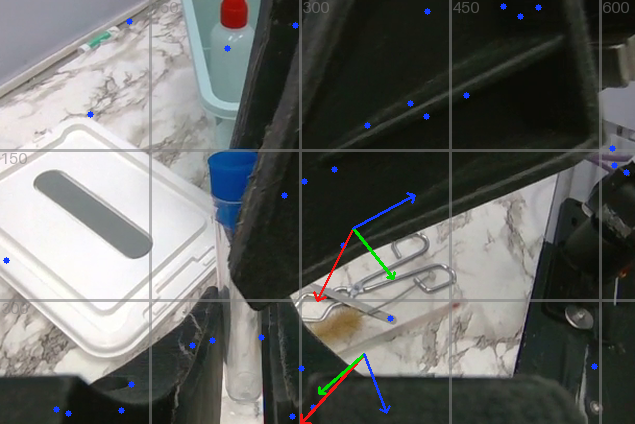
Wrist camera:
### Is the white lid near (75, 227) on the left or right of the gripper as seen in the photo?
Left

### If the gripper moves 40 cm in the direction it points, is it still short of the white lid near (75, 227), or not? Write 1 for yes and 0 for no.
0

